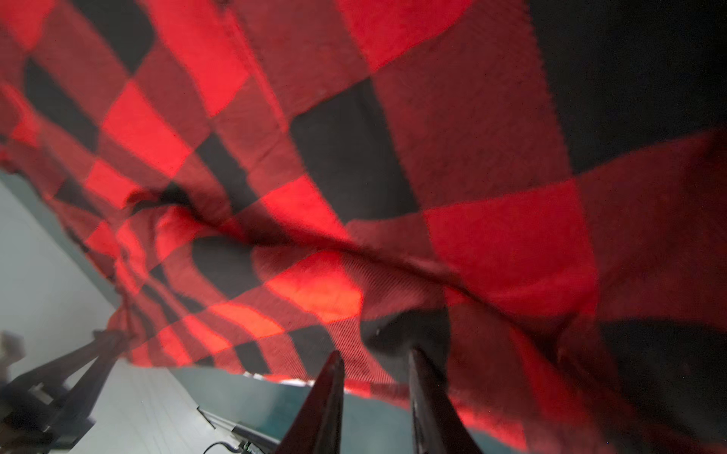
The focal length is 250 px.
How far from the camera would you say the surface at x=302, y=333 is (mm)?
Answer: The surface at x=302, y=333 sits about 133 millimetres away.
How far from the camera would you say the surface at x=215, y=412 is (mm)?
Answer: The surface at x=215, y=412 sits about 572 millimetres away.
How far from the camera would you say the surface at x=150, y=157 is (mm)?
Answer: The surface at x=150, y=157 sits about 149 millimetres away.
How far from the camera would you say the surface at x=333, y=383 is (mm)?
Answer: The surface at x=333, y=383 sits about 75 millimetres away.
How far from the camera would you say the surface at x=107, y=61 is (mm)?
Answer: The surface at x=107, y=61 sits about 124 millimetres away.
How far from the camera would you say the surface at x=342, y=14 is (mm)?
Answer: The surface at x=342, y=14 sits about 68 millimetres away.
